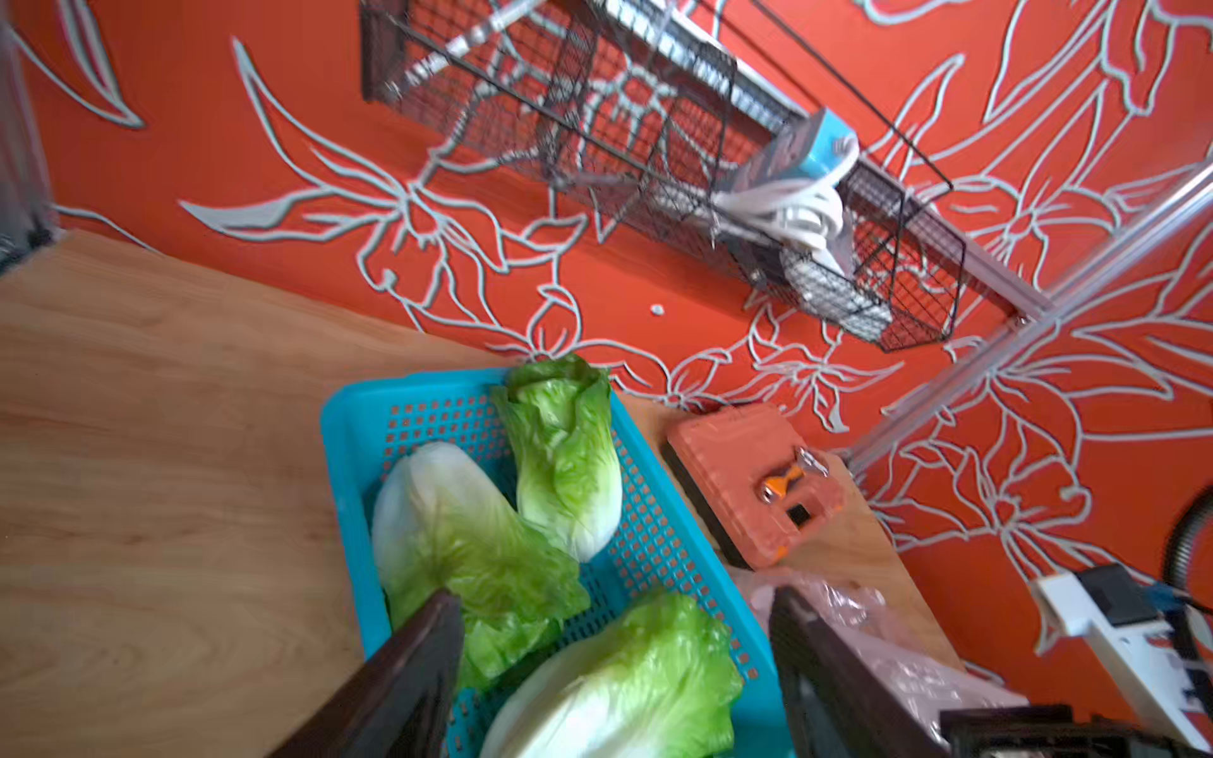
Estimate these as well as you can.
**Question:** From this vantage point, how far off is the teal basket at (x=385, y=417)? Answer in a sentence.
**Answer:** The estimated depth of the teal basket at (x=385, y=417) from the camera is 33 centimetres.

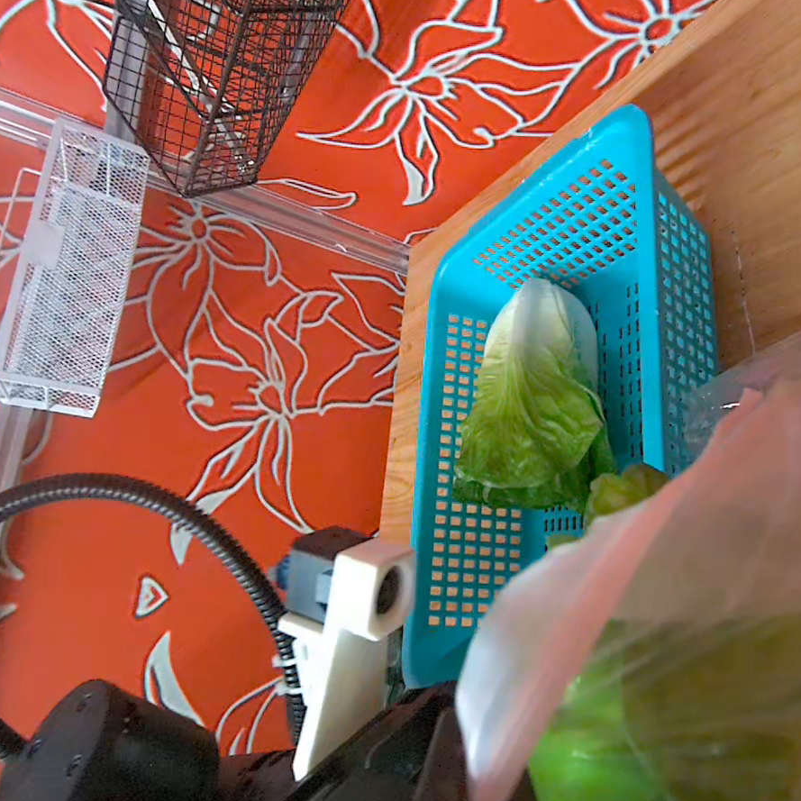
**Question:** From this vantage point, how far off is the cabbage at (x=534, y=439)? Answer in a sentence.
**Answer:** The estimated depth of the cabbage at (x=534, y=439) from the camera is 43 centimetres.

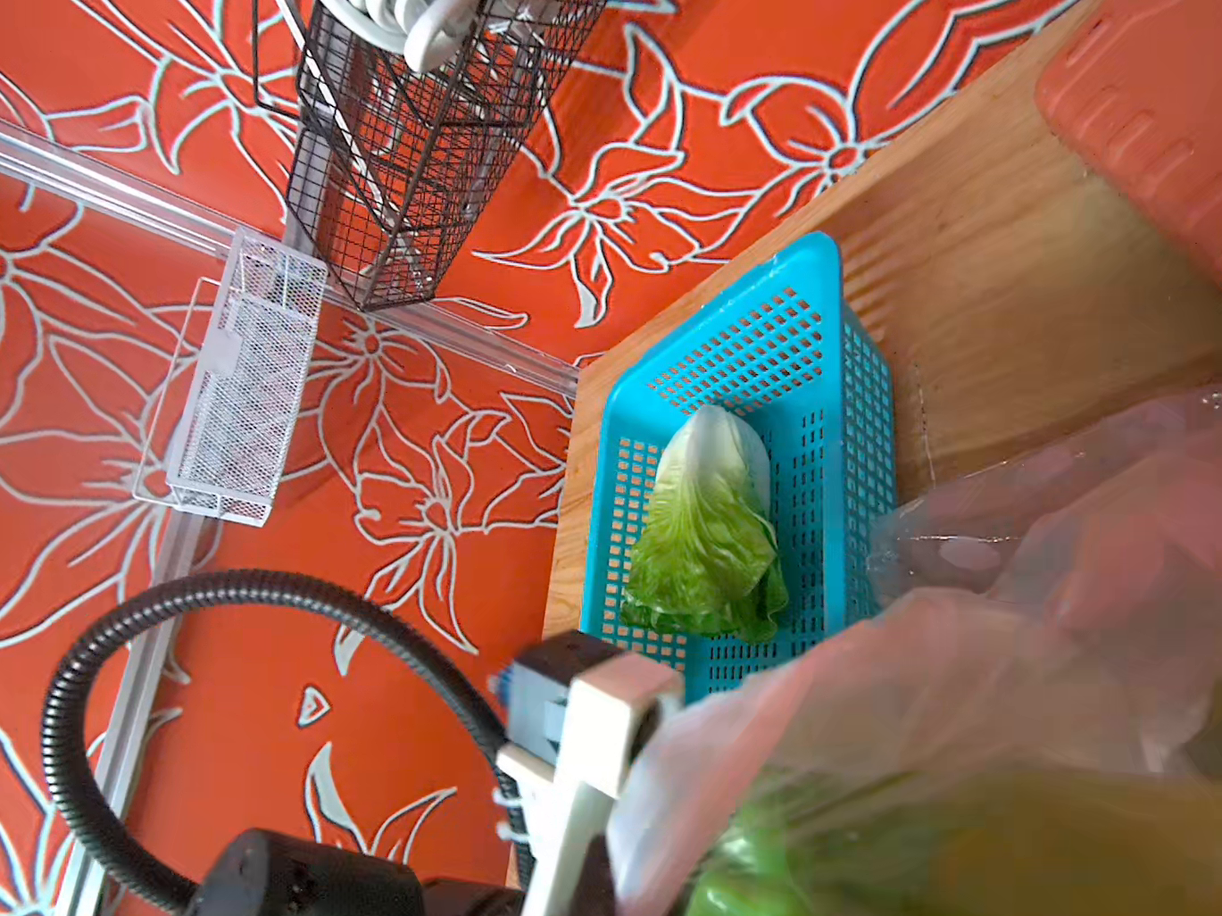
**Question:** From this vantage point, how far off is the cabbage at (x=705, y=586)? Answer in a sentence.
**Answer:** The estimated depth of the cabbage at (x=705, y=586) from the camera is 42 centimetres.

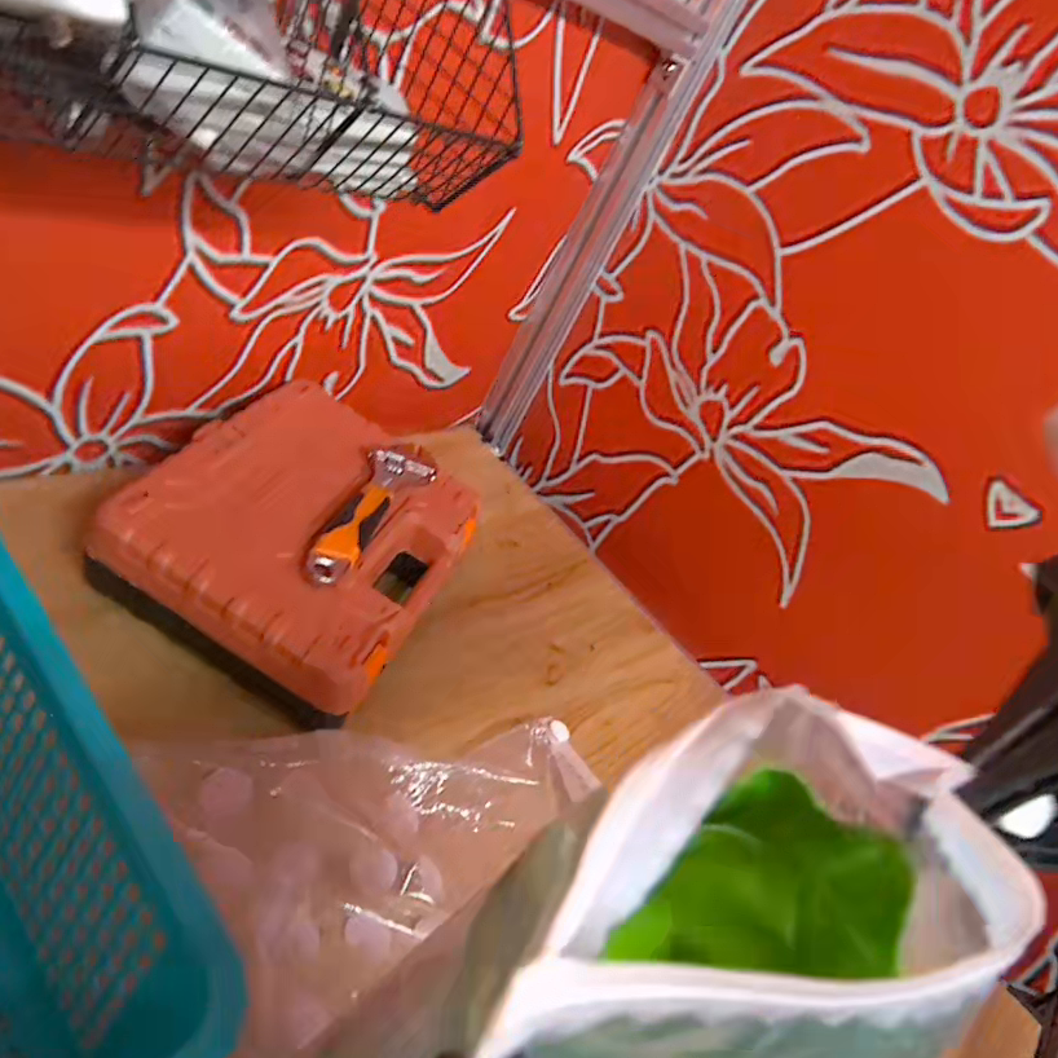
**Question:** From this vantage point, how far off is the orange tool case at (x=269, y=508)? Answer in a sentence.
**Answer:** The estimated depth of the orange tool case at (x=269, y=508) from the camera is 59 centimetres.

